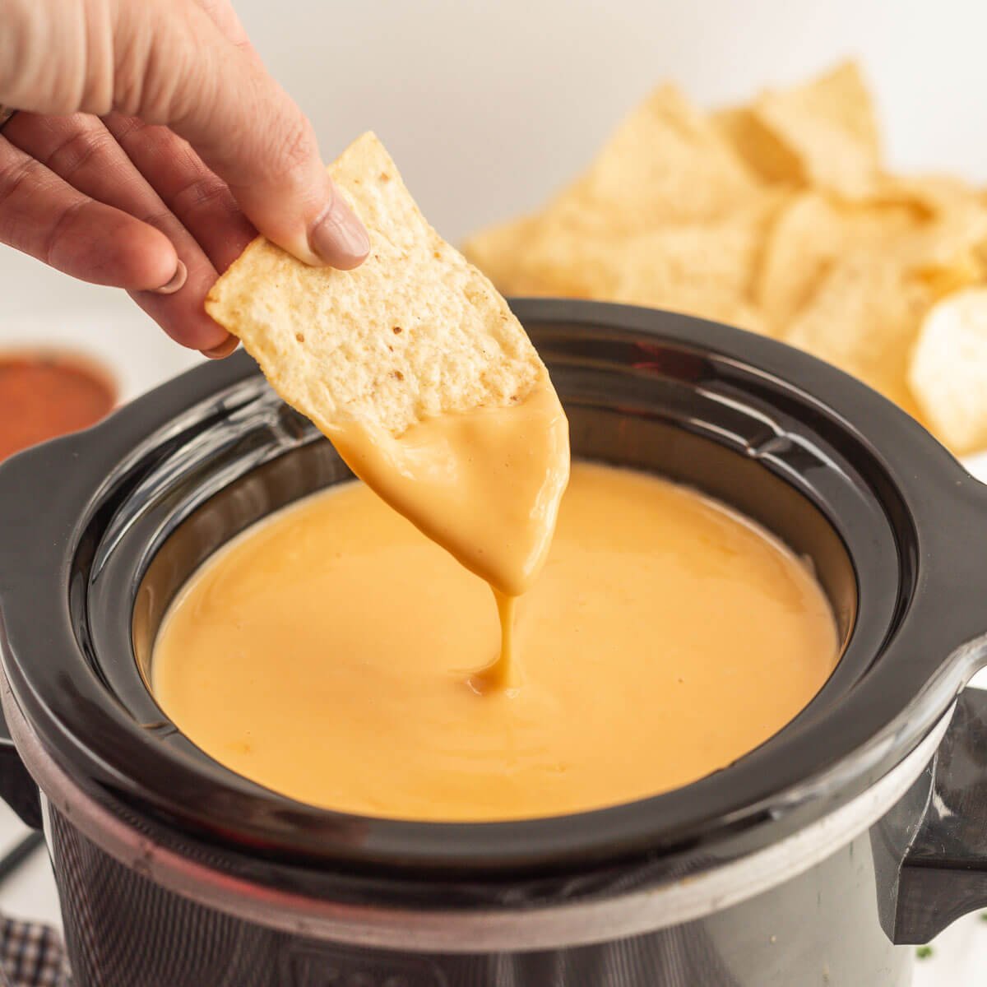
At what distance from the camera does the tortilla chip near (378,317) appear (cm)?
38.8
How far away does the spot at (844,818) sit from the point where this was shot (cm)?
32.9
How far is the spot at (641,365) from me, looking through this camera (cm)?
43.8
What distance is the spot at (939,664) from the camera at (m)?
0.337
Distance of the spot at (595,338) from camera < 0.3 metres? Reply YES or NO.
NO.
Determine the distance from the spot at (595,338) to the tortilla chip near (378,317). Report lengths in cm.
6.5
